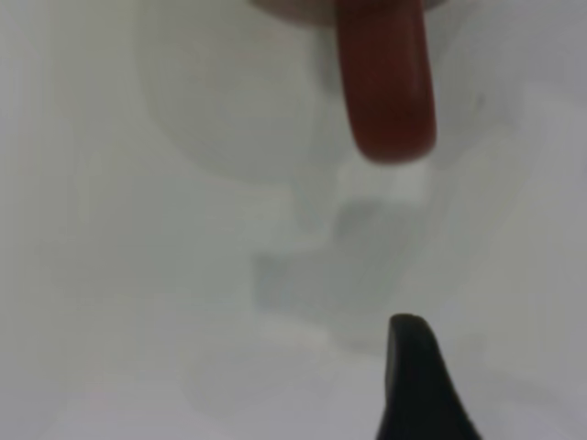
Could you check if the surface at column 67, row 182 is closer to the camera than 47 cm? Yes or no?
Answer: Yes
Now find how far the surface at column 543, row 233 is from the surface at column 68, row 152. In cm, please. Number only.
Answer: 18.0
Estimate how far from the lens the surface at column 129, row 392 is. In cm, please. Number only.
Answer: 25.2
